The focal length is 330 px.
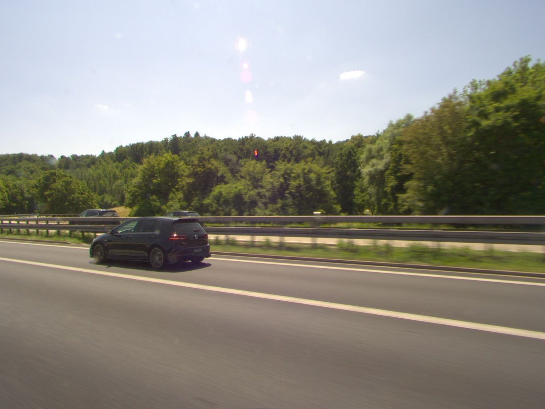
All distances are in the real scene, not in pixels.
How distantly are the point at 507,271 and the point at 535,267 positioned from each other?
69 cm

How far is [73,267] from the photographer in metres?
9.44

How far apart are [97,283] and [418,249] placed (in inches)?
341

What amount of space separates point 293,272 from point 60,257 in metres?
8.58

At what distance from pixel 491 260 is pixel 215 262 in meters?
7.46

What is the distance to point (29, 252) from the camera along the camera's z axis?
13.3 m

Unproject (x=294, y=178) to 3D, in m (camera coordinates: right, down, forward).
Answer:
(2.19, -2.50, 33.41)

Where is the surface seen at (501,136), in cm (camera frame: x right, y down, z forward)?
(1525, -438, 2302)

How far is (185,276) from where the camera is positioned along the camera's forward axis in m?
8.07

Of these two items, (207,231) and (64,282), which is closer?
(64,282)

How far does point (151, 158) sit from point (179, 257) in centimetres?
4138

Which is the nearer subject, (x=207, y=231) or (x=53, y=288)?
(x=53, y=288)

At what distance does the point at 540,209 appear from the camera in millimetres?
22201

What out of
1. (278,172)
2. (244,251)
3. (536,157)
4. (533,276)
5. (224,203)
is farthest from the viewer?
(224,203)

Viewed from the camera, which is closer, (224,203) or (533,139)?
(533,139)

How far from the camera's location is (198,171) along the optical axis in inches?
1516

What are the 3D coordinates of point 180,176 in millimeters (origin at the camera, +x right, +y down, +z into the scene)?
(-12767, -3785, 45910)

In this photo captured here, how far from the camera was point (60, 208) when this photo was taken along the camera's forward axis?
189 ft

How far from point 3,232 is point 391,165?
1604 inches

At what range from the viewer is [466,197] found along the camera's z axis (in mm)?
24449

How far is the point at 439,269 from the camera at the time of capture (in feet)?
30.1

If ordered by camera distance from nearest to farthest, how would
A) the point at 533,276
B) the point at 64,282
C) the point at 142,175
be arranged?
1. the point at 64,282
2. the point at 533,276
3. the point at 142,175

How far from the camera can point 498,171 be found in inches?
923
